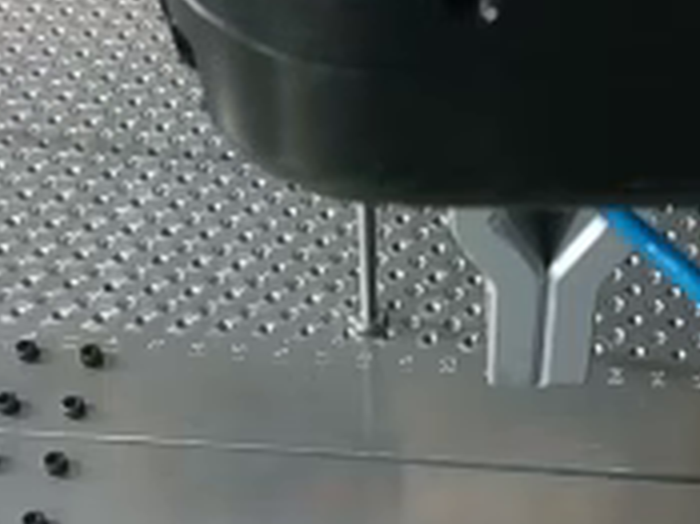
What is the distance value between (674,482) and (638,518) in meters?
0.026

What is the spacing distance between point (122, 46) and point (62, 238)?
0.160 m

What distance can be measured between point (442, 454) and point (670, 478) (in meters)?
0.101

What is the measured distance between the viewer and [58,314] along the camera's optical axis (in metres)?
0.604

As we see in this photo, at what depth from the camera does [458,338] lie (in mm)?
586

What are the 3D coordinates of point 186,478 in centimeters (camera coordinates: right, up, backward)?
(-7.1, -9.4, -53.7)

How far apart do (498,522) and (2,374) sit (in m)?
0.240

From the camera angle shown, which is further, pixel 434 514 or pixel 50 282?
pixel 50 282

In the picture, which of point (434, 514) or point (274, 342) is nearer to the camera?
point (434, 514)

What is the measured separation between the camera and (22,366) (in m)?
0.583

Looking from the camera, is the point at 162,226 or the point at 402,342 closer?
the point at 402,342

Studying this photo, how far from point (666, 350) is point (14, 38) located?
1.423 ft

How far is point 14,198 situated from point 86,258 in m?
0.063

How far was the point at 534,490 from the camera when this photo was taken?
0.526 m

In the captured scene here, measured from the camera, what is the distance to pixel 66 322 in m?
0.600

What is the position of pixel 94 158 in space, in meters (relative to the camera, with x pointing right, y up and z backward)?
(-0.140, 0.057, -0.680)

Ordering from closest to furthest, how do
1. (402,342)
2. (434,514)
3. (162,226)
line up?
1. (434,514)
2. (402,342)
3. (162,226)

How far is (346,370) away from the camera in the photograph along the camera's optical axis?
575 mm

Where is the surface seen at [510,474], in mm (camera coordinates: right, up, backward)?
(71, -94, -532)

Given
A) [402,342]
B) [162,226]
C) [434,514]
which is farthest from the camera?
[162,226]

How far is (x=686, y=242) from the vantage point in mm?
626

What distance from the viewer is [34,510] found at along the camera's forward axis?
0.529 metres

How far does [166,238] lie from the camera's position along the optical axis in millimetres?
637
